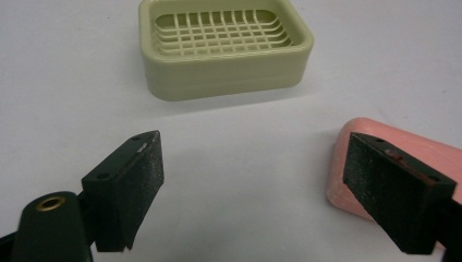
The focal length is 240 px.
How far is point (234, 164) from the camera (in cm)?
14.5
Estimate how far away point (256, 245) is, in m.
0.120
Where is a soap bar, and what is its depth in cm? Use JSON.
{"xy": [433, 153], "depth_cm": 12.7}
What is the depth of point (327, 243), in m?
0.123
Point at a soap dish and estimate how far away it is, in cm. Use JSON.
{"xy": [223, 46], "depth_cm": 18.1}
